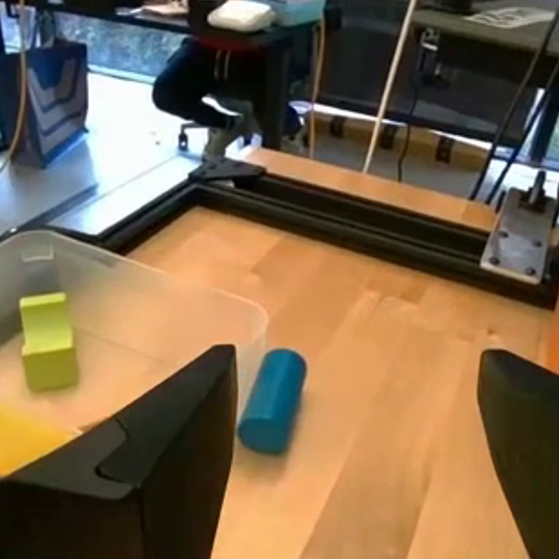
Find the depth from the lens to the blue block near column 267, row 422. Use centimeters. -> Its depth is about 32.1 centimeters.
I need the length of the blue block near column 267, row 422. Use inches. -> Roughly 2.5 inches.
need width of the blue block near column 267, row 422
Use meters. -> I'd put it at 0.029 meters.
